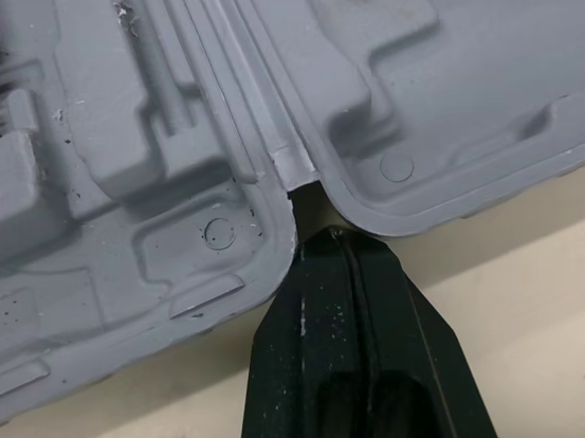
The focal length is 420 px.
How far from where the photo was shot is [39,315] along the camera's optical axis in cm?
10.3

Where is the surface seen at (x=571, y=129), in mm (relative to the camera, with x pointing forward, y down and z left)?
(80, -18, -56)

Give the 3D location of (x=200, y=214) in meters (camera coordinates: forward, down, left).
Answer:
(0.104, -0.001, 0.023)

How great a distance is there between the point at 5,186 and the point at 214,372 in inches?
2.55

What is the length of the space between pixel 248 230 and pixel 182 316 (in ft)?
0.096

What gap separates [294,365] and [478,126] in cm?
7.4

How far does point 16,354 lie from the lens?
0.100m

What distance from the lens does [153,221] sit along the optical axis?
10.4 centimetres

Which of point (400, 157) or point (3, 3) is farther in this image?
point (3, 3)

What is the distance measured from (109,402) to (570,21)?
15.1cm

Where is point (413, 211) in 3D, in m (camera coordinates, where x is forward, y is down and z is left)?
(0.078, -0.001, -0.023)

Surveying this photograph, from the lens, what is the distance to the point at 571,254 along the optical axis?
3.77 inches

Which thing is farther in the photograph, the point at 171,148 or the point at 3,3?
the point at 3,3

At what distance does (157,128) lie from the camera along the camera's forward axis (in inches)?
3.93

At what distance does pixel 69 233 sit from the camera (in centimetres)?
10.3

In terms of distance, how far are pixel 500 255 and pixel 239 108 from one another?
0.070 metres

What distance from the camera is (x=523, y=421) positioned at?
8.9 centimetres

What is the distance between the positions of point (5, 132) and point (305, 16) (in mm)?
83

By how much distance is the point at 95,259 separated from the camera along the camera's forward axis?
0.103 metres

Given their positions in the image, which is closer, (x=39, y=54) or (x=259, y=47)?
(x=259, y=47)

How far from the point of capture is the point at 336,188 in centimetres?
8.1
